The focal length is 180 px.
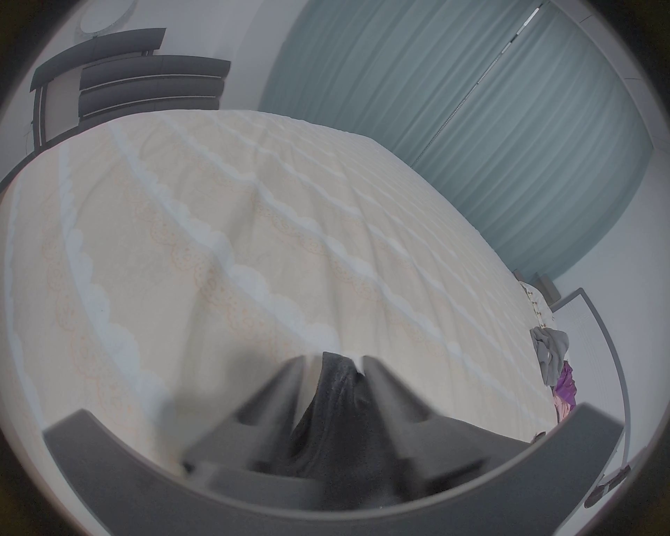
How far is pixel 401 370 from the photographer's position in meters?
0.117

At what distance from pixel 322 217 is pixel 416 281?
0.123 meters

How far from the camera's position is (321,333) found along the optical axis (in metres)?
0.105

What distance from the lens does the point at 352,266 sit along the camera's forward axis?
153mm

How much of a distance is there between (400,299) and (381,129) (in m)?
1.503

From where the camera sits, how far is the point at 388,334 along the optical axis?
131mm

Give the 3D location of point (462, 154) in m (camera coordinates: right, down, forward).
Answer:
(0.918, -0.815, 0.990)

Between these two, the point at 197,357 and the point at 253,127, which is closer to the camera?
the point at 197,357

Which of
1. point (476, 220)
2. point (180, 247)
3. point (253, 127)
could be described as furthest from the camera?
point (476, 220)

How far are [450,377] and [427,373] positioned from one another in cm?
3.5

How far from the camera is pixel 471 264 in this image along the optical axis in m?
0.369

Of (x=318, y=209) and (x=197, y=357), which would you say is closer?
(x=197, y=357)

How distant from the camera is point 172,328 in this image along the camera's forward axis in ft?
0.217

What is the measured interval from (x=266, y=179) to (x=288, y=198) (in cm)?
3.6

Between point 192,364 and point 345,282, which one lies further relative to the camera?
point 345,282

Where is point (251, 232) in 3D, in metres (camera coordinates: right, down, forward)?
(-0.060, -0.026, 0.123)

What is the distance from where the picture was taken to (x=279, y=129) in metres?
0.297

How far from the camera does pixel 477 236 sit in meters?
0.757

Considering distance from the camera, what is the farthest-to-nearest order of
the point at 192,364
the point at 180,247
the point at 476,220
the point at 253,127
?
the point at 476,220 → the point at 253,127 → the point at 180,247 → the point at 192,364

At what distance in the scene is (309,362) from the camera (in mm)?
91

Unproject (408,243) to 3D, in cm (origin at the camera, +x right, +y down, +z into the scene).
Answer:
(10.2, -3.4, 23.7)

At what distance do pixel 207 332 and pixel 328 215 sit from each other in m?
0.151

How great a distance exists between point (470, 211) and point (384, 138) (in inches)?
34.42
